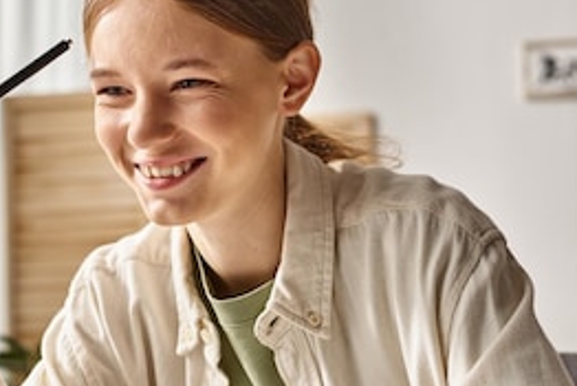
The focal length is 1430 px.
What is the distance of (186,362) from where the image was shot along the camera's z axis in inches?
52.7

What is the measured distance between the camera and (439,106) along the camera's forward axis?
392 cm

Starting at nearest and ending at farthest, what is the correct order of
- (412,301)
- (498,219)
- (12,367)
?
(412,301), (12,367), (498,219)

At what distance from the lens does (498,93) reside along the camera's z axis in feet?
12.8

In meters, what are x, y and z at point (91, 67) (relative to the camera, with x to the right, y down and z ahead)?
(-0.18, -0.12, 1.31)

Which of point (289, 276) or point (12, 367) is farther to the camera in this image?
point (12, 367)

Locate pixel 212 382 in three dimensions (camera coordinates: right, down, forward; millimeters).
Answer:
(-70, 175, 1316)

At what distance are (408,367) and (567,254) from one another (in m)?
2.66

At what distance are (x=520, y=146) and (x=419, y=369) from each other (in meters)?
2.72

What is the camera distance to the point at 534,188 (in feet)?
12.6

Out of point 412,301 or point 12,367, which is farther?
point 12,367

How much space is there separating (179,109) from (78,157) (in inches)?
89.9

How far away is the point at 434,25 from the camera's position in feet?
13.0

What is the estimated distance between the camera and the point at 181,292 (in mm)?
1352

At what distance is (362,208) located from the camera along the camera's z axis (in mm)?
1307

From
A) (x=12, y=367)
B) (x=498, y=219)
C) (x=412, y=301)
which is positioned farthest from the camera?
(x=498, y=219)

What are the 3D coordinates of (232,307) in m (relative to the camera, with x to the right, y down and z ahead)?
(-0.05, 0.11, 1.33)

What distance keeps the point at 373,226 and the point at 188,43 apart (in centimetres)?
23

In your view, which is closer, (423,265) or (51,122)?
(423,265)

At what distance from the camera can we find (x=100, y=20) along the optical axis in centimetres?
131

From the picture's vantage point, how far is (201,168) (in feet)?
4.14

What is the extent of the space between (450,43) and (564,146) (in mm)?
424

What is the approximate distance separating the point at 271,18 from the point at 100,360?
0.37 m
